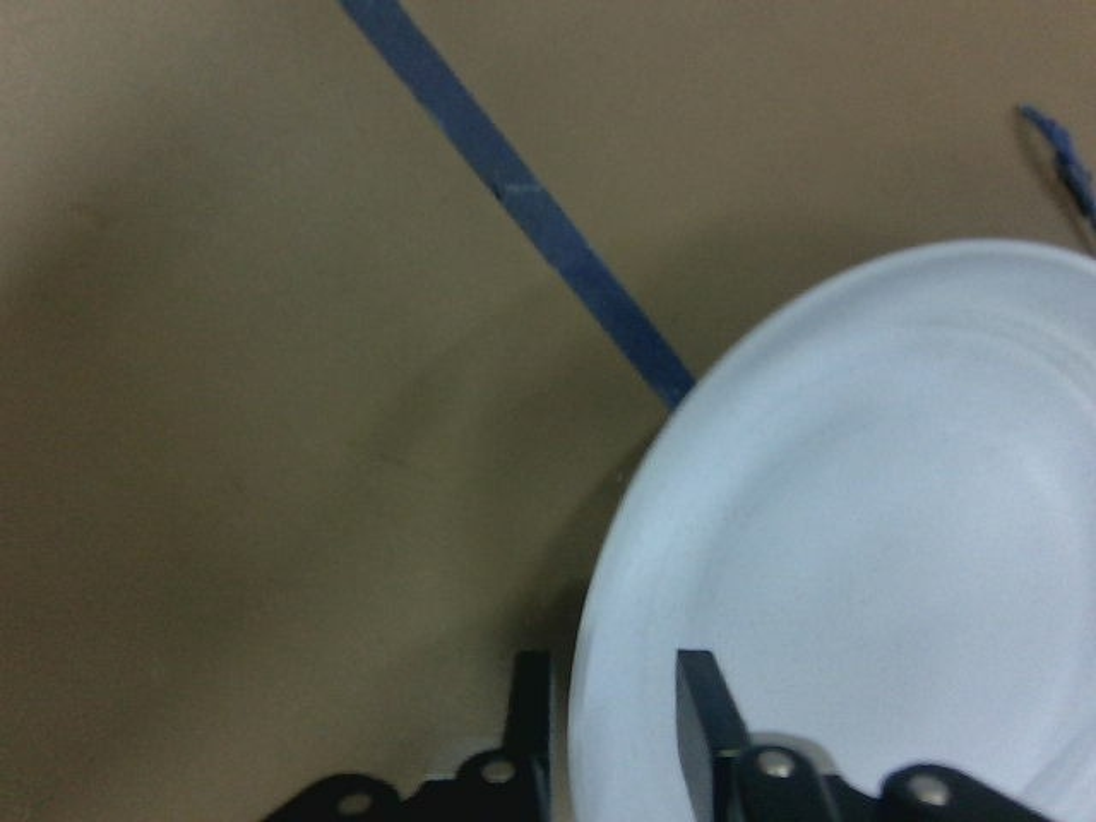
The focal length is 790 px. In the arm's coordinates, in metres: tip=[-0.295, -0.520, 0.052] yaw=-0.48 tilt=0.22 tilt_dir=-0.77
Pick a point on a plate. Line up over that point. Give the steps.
Plate: pixel (858, 518)
Where the gripper would land: (590, 656)
Offset right in the picture ≈ 0.073 m
Offset up in the picture ≈ 0.024 m
Picture right, in the arm's axes = (cos(yaw), sin(yaw)) = (cos(-0.48), sin(-0.48)) = (0.887, -0.462)
Picture up, in the arm's axes = (-sin(yaw), cos(yaw)) = (0.462, 0.887)
Move = offset right * picture right + offset up * picture up = 0.073 * (0.887, -0.462) + 0.024 * (0.462, 0.887) = (0.076, -0.012) m
Target = tip + move = (-0.295, -0.520) + (0.076, -0.012) = (-0.219, -0.532) m
Distance to move = sqrt(0.076^2 + (-0.012)^2) = 0.077 m
Lined up to begin with (within 0.02 m)? 0.077 >= 0.02, so no
